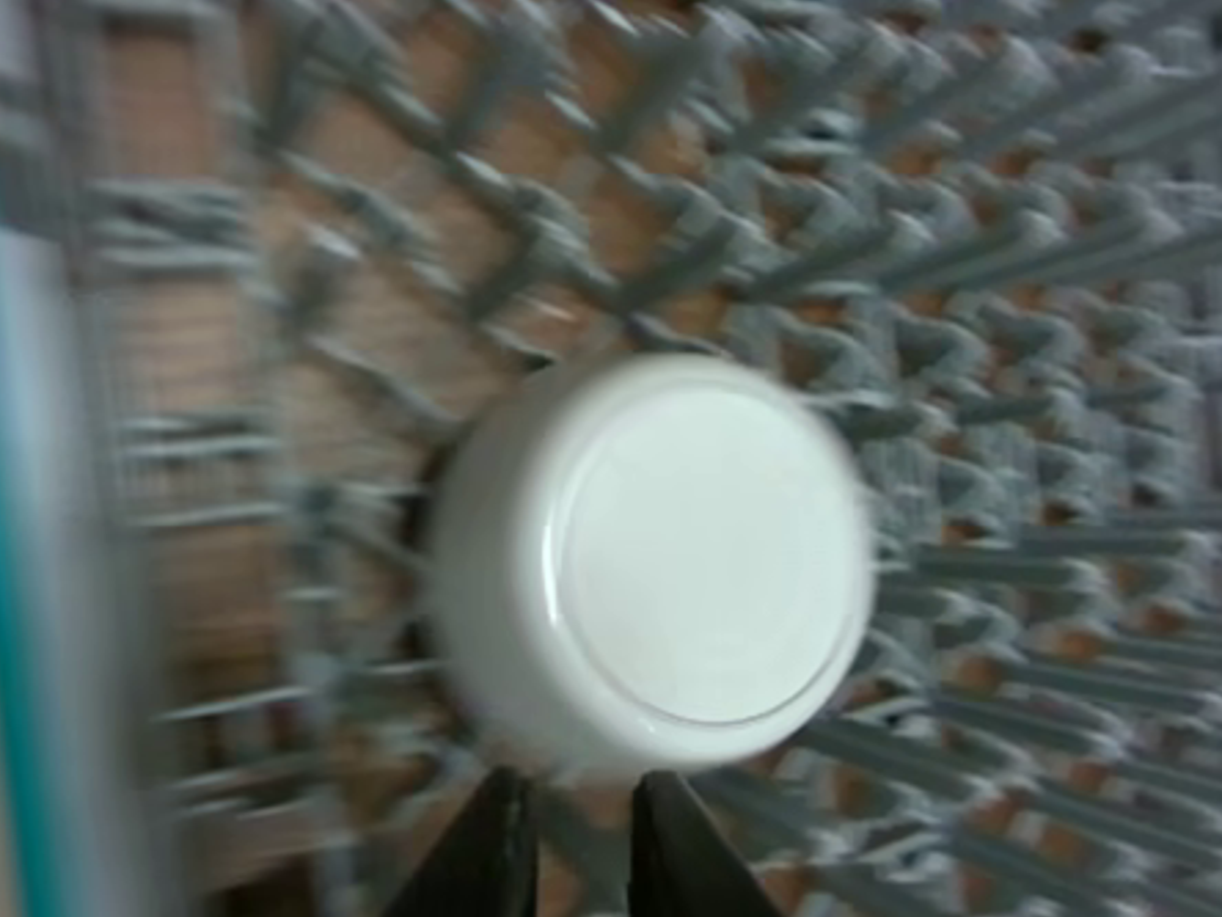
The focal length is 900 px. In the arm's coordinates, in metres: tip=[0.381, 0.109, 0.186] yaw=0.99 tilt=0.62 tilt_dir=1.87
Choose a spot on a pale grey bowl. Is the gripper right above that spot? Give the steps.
Pale grey bowl: at (659, 560)
Where the gripper would land: (328, 627)
Error right in the image ≈ 0.060 m
Error up in the image ≈ 0.021 m
Image right, in the arm's axes = (cos(yaw), sin(yaw)) = (cos(0.99), sin(0.99)) = (0.549, 0.836)
Image up, in the arm's axes = (-sin(yaw), cos(yaw)) = (-0.836, 0.549)
Move = error right * image right + error up * image up = 0.060 * (0.549, 0.836) + 0.021 * (-0.836, 0.549) = (0.015, 0.062) m
New position = tip + move = (0.381, 0.109) + (0.015, 0.062) = (0.396, 0.171) m
Distance to move = sqrt(0.015^2 + 0.062^2) = 0.064 m
Lined up (within 0.02 m)? 0.064 >= 0.02, so no
